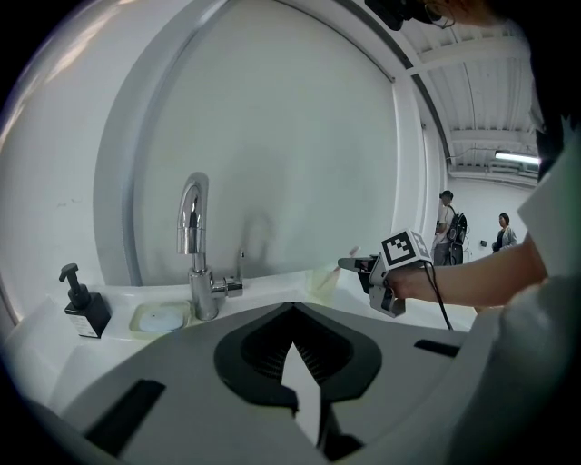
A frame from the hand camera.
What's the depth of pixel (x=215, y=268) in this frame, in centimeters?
Somewhere near 40.8 cm.
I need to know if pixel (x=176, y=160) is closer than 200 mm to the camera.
No
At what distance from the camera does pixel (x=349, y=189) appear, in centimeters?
66.3 cm or so.
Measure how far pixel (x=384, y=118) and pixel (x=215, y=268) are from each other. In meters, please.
I'd say 1.499 m.
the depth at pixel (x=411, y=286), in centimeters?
About 20.4 cm from the camera.
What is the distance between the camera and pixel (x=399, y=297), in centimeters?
Its depth is about 22.3 cm.
